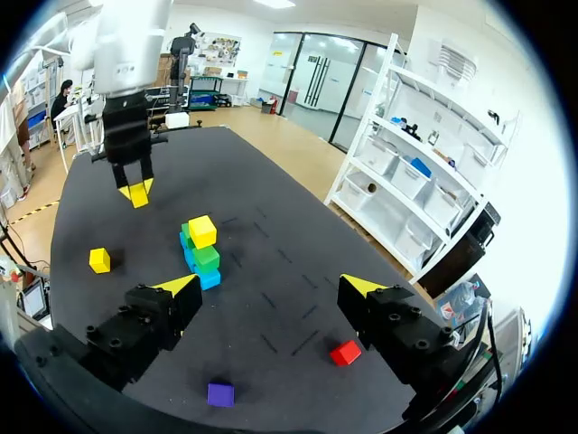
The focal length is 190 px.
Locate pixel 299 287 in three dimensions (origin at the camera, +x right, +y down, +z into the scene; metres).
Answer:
(0.039, 0.133, 0.310)

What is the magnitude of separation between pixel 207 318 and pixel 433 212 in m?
1.501

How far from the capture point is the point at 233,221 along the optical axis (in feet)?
1.266

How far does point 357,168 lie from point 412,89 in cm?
101.6

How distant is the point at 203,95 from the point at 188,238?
395.8 centimetres

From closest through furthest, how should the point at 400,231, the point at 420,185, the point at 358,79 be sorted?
the point at 420,185
the point at 400,231
the point at 358,79

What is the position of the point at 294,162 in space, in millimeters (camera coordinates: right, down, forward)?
(229, -620, 2381)

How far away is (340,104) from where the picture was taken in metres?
2.853

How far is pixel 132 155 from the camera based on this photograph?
16.8cm

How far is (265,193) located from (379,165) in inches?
47.20

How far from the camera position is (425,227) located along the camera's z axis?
1.275m

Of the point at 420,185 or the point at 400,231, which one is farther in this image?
the point at 400,231

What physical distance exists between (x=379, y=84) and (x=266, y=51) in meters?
3.683

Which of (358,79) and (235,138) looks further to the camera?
(358,79)

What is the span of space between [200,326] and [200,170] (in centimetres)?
40.1

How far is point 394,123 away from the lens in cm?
121.9

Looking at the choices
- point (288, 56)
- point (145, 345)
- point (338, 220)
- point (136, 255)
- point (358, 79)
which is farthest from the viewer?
point (288, 56)

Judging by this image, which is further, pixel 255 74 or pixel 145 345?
pixel 255 74

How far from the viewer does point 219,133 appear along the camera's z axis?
0.716 metres

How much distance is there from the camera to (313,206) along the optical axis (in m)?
0.497

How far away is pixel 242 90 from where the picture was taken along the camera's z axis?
12.313 ft

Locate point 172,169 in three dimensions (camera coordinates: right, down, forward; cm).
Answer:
(-28.5, -11.4, 46.2)

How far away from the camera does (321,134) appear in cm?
342.5
